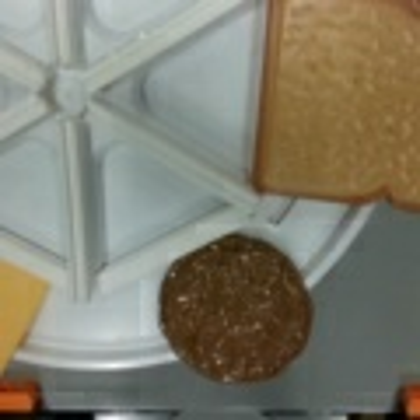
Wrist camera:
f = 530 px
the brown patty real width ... 3 inches
